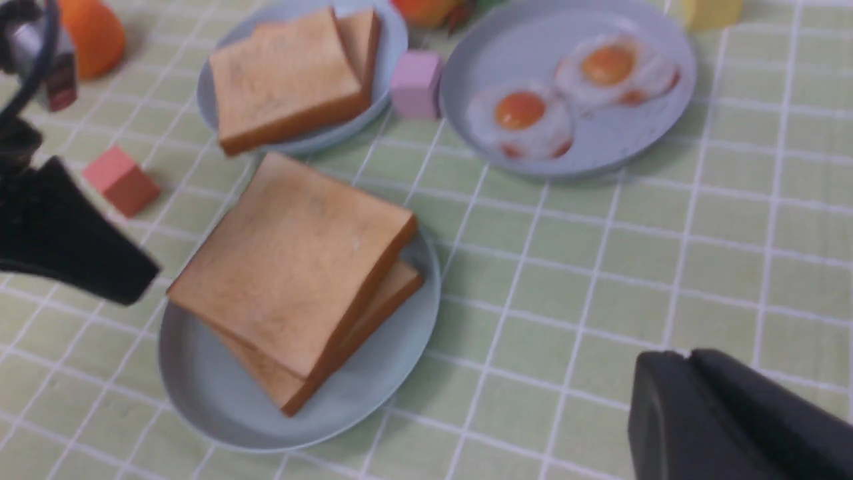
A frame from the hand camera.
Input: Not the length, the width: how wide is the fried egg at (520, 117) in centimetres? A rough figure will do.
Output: 8
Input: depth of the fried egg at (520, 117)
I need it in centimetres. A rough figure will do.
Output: 45
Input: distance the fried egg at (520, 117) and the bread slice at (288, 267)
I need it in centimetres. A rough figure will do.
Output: 20
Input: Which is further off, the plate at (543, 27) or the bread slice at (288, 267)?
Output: plate
